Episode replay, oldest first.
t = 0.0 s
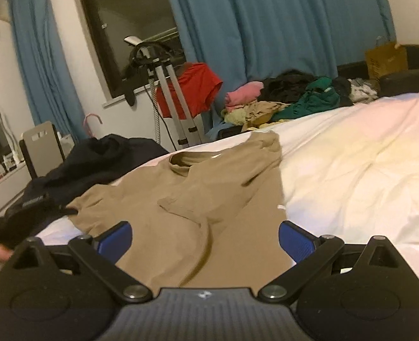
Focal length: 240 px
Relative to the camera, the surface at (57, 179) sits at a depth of 54.0 cm.
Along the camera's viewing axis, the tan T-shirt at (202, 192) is 38.2 cm out.
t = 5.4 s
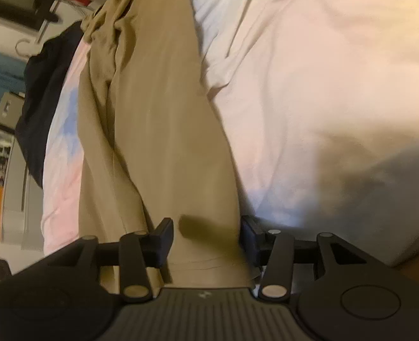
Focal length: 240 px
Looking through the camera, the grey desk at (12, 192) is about 101.5 cm away.
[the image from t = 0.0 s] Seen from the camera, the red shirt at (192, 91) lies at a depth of 123.1 cm.
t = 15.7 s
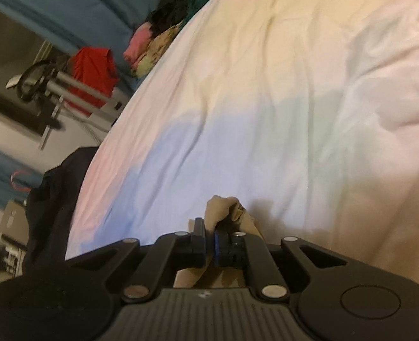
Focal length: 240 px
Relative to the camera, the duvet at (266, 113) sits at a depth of 21.9 cm.
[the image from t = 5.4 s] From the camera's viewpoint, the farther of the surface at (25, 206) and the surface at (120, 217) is the surface at (25, 206).
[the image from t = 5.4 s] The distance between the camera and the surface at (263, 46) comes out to 15.1 cm.
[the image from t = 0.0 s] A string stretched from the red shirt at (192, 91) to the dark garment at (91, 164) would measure 82.2 cm.
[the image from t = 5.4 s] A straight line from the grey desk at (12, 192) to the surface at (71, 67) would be 99.0 cm long.
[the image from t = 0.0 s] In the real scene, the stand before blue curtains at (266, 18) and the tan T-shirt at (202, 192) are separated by 140.9 cm, point to point.
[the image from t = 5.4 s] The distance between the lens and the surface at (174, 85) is 19.8 cm.
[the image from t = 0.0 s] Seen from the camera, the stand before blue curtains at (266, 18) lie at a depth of 127.3 cm.
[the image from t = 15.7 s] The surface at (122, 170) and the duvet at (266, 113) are 29.8 cm apart.
